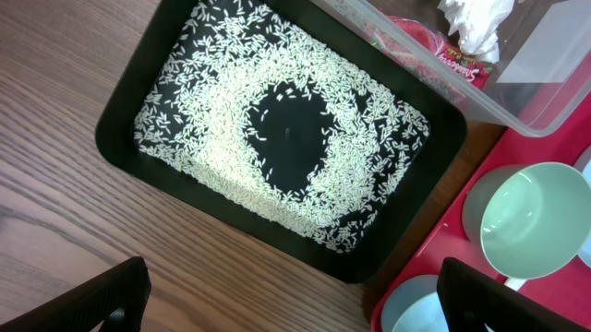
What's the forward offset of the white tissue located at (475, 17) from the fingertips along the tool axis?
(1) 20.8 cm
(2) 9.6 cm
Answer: (1)
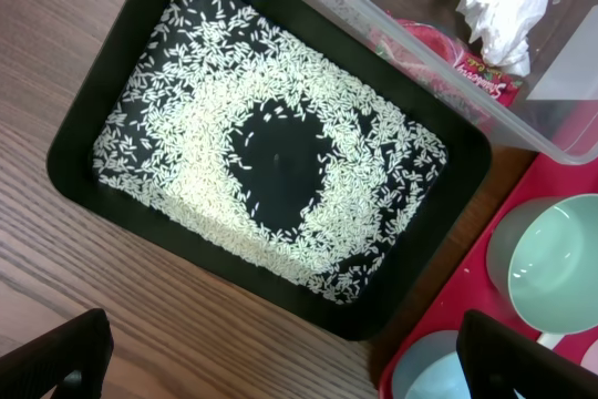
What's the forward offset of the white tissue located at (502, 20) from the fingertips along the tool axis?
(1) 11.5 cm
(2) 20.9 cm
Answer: (2)
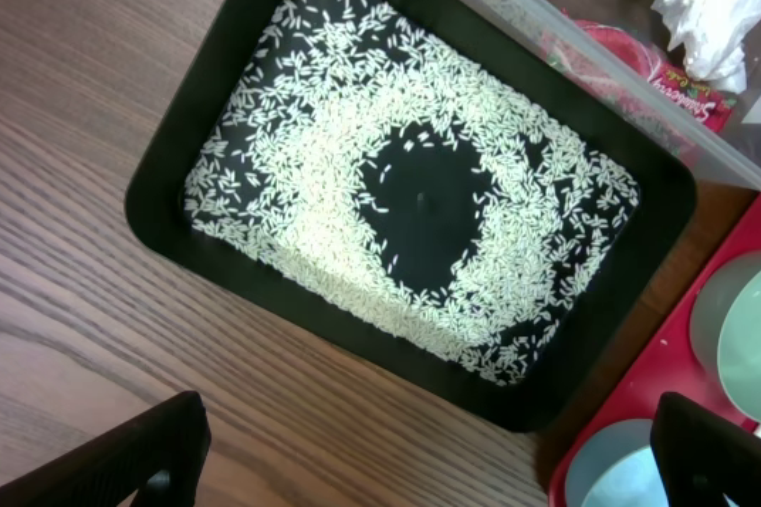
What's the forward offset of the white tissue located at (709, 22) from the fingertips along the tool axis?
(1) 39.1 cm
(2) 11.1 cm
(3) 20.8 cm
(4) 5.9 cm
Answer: (3)
